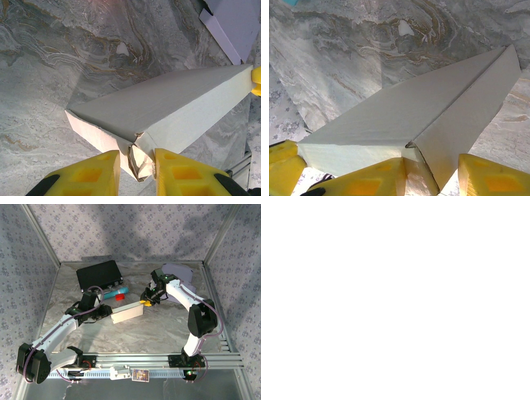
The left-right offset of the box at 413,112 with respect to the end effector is 1.1 cm left.
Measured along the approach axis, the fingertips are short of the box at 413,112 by 3.2 cm.
